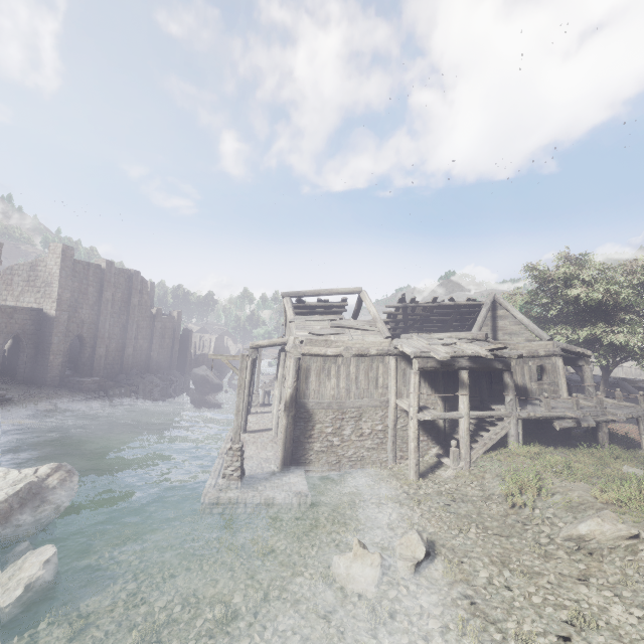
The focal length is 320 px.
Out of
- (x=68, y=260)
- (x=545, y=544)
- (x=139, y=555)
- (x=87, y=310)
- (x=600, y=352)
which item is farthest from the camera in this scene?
(x=87, y=310)

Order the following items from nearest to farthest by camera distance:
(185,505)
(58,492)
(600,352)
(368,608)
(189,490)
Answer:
(368,608) < (58,492) < (185,505) < (189,490) < (600,352)

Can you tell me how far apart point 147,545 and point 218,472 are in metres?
3.93

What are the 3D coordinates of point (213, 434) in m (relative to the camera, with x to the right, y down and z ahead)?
(-7.72, 8.01, 22.98)

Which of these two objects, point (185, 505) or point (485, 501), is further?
point (185, 505)

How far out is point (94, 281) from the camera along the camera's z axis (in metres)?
32.8

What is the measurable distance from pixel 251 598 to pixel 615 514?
962 centimetres

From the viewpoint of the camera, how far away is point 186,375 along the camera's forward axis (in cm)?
5125

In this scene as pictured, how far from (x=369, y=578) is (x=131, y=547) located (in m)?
7.04

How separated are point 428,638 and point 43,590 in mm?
8442

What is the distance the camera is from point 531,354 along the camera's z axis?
675 inches

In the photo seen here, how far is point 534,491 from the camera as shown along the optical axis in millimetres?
10570

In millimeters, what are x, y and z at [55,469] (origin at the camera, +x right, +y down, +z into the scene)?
(-9480, 5251, 11469)

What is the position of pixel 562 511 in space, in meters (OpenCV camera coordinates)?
(7.10, 5.59, 9.49)

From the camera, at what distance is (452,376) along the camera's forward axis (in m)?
16.4

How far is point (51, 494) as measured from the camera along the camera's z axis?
10336 mm

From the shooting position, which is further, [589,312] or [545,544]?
[589,312]

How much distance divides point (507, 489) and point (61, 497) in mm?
14867

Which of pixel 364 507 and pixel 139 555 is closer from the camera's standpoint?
pixel 139 555

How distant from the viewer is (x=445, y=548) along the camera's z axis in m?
8.81

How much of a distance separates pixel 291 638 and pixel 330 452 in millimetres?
8704

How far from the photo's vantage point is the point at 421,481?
43.5ft

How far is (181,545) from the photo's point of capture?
32.0ft
